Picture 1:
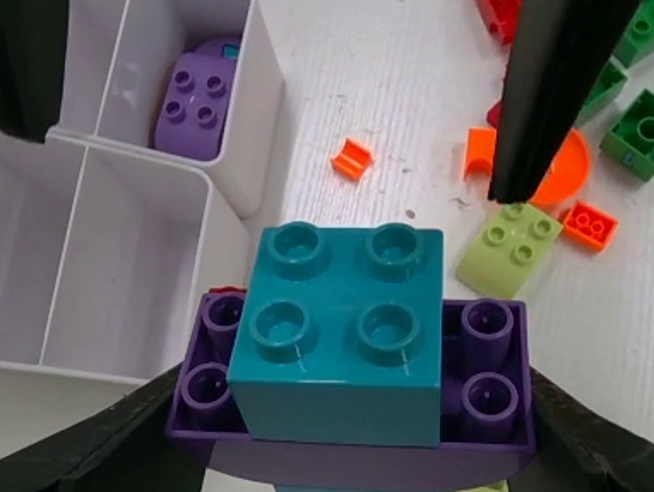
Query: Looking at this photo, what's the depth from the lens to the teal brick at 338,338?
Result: 0.102 meters
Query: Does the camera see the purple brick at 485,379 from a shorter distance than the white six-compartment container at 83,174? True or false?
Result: True
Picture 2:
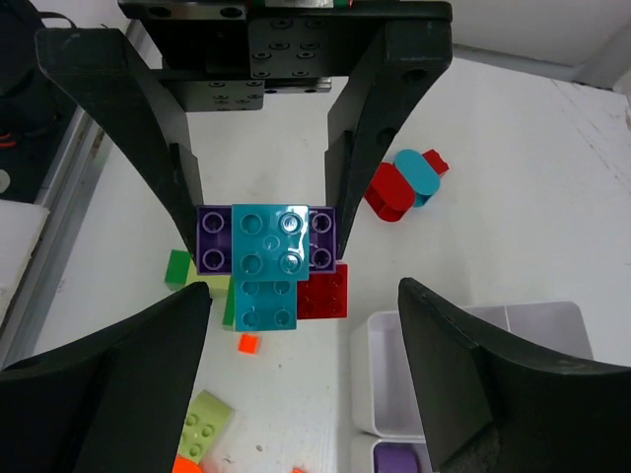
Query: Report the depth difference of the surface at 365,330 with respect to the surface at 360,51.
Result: 0.195 meters
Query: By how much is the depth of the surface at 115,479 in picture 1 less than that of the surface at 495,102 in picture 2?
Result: 0.449 meters
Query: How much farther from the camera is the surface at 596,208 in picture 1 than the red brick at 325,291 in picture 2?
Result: 0.125 meters
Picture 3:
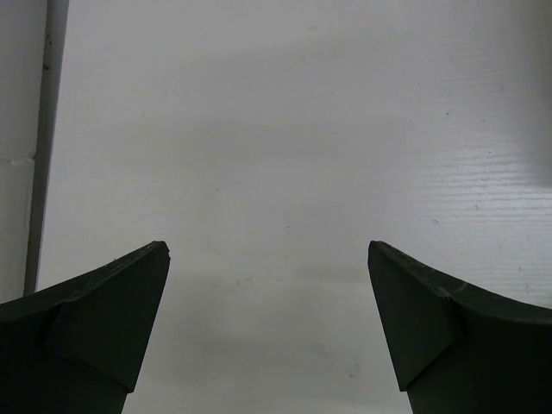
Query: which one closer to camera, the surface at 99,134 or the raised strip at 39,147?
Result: The surface at 99,134
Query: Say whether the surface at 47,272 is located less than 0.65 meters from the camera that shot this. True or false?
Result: True
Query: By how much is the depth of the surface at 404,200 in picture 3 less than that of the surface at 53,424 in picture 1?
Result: 0.133 meters
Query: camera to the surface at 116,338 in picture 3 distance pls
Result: 0.105 meters
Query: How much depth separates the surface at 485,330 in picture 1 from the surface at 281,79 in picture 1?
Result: 0.255 meters
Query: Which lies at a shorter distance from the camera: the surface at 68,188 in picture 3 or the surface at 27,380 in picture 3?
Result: The surface at 27,380 in picture 3
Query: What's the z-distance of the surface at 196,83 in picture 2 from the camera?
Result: 0.153 meters
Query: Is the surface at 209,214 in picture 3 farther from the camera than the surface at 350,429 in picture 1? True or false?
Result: True
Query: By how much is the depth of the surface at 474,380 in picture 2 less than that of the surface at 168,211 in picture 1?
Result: 0.260 meters
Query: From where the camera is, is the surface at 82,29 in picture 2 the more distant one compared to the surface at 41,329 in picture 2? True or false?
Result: False
